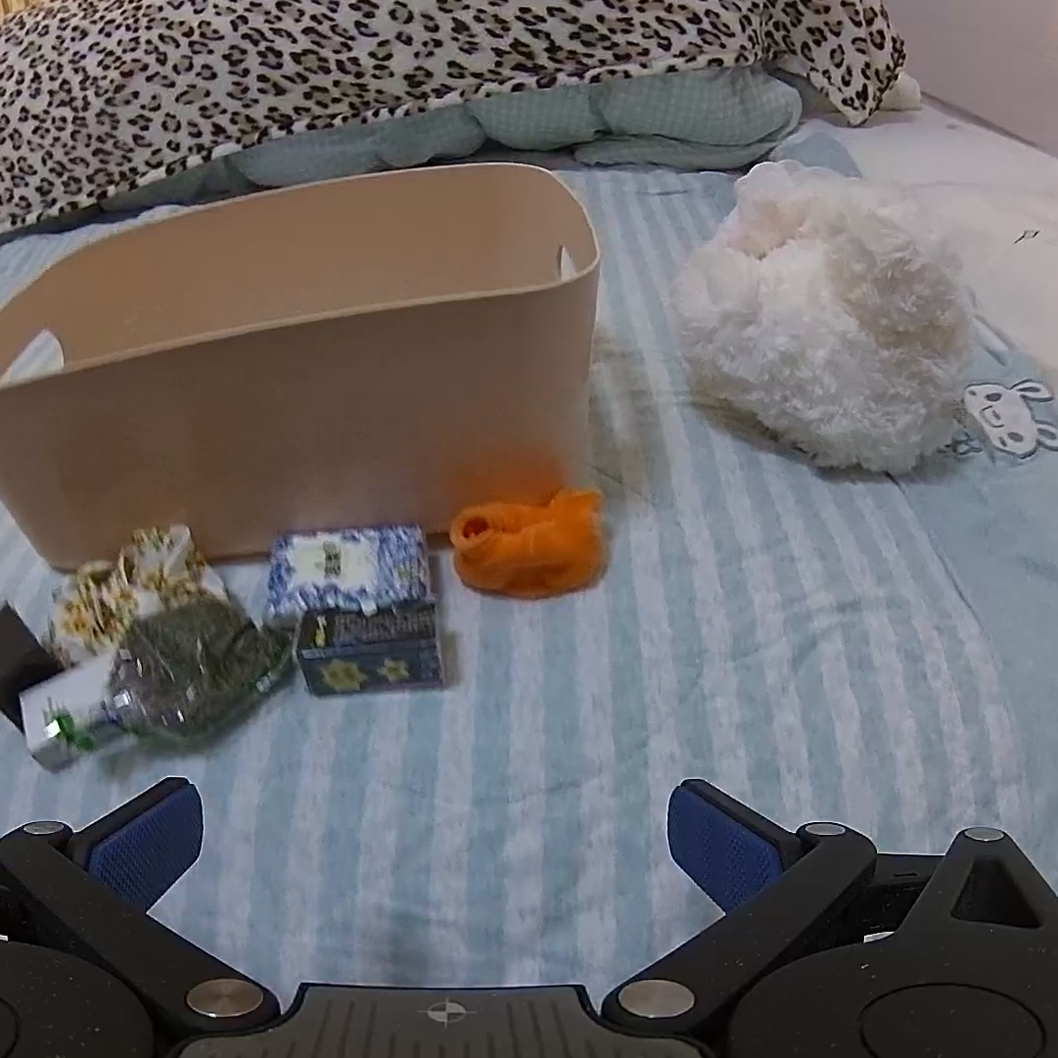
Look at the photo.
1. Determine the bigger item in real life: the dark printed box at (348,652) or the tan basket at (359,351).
The tan basket
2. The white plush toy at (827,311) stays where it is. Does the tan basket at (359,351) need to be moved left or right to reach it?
Right
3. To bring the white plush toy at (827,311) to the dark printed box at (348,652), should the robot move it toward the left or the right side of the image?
Left
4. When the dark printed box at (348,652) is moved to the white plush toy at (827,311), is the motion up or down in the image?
Up
